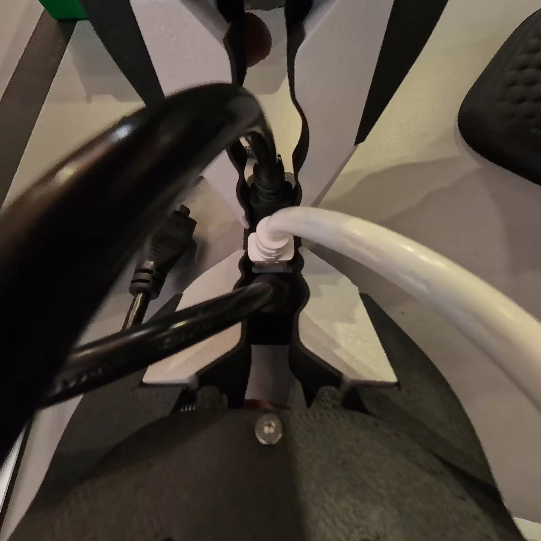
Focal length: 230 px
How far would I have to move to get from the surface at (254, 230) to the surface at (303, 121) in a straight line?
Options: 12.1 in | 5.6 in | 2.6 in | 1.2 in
2.6 in
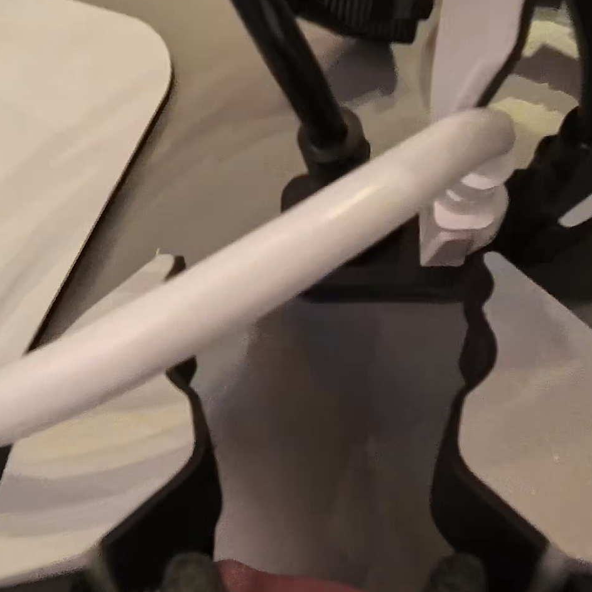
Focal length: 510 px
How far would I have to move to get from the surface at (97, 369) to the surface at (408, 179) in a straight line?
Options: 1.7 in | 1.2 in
1.7 in
